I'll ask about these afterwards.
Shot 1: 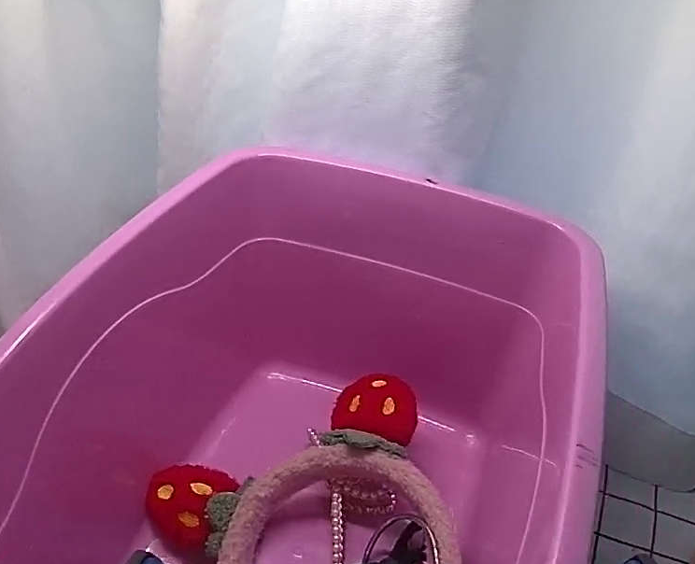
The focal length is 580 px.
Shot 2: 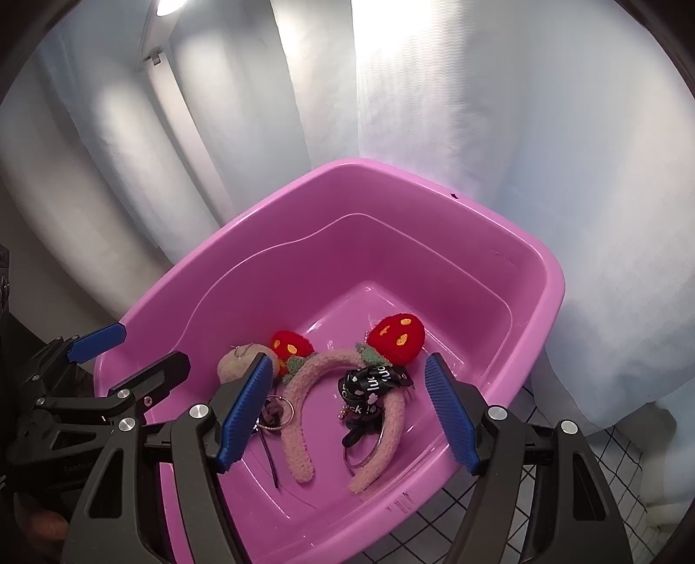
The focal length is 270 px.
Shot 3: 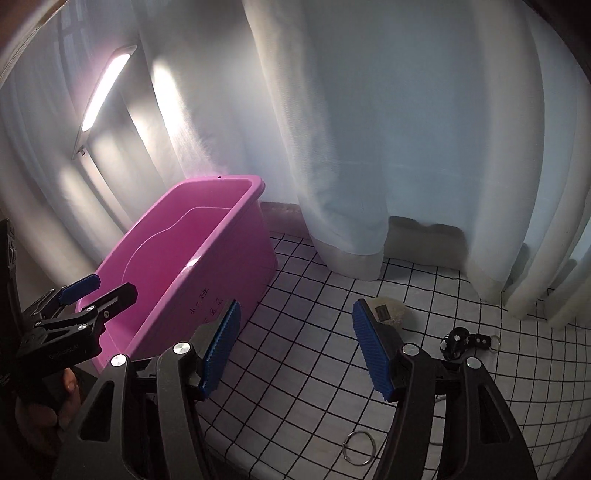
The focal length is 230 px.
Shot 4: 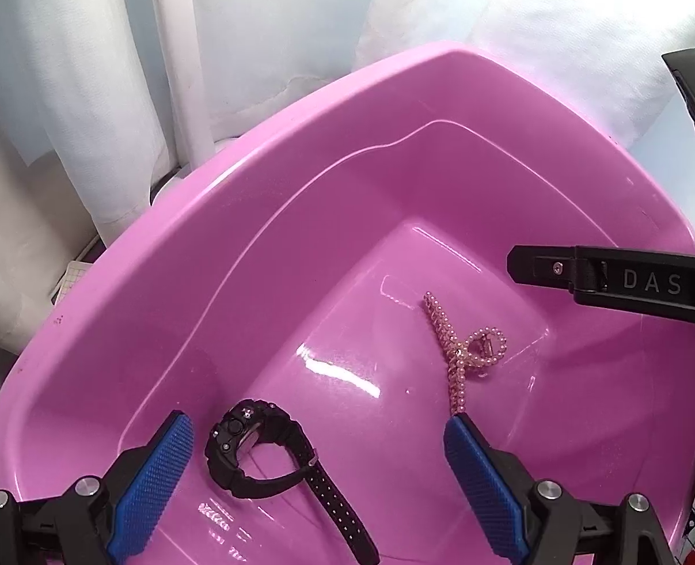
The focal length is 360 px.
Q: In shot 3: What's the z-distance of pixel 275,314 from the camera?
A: 38.5 cm.
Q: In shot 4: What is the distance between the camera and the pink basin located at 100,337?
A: 9.2 cm.
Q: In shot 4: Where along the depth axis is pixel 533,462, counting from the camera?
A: 21.9 cm.
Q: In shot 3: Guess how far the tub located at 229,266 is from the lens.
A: 30.6 cm.
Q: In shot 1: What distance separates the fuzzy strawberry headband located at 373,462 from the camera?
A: 33.3 cm.
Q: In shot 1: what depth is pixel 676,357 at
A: 34.2 cm.
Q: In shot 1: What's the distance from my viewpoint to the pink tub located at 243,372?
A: 45.2 cm.
